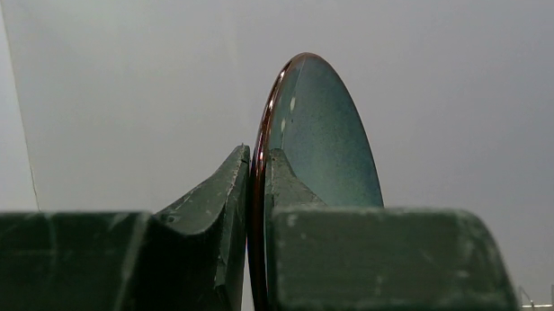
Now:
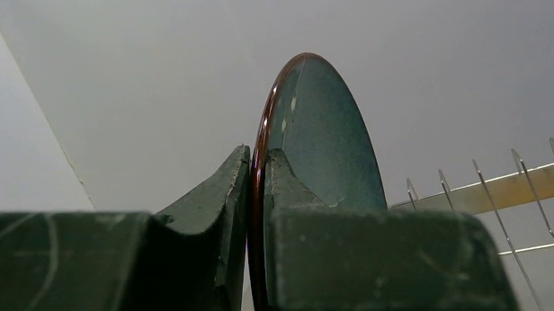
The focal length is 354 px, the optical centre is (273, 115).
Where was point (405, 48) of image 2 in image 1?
[382, 170]
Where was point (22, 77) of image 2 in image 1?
[15, 93]
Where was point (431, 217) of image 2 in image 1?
on the gripper
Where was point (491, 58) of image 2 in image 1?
[447, 198]
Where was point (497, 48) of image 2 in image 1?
[453, 192]
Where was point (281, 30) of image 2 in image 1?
hidden
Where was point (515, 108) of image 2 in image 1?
hidden
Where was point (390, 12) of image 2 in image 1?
[377, 138]
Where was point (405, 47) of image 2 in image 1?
[382, 170]
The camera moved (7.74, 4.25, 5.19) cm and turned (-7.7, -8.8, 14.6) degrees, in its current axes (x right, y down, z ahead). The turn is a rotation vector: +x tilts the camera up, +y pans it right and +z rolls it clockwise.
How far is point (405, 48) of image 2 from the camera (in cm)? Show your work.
In image 1: (382, 170)
Lens distortion: small
With the camera's turn undone = (382, 170) rotated by (7.7, 8.8, -14.6) degrees = (449, 86)
Disparity in x = 449 - 405 = 44 px
Pixels from centre = 449 - 273 = 176 px
Depth = (focal length * move right - pixels from centre * move ahead) / disparity = (354 * 7.74 - 176 * 5.19) / 44 = (2739.96 - 913.44) / 44 = 1826.52 / 44 = 41.5 cm
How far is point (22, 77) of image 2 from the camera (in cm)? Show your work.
In image 1: (15, 93)
Lens distortion: small
With the camera's turn undone = (15, 93) rotated by (7.7, 8.8, -14.6) degrees = (86, 103)
Disparity in x = 86 - 22 = 64 px
Pixels from centre = 86 - 273 = -187 px
Depth = (focal length * move right - pixels from centre * move ahead) / disparity = (354 * 7.74 - (-187) * 5.19) / 64 = (2739.96 - (-970.53)) / 64 = 3710.49 / 64 = 58.0 cm
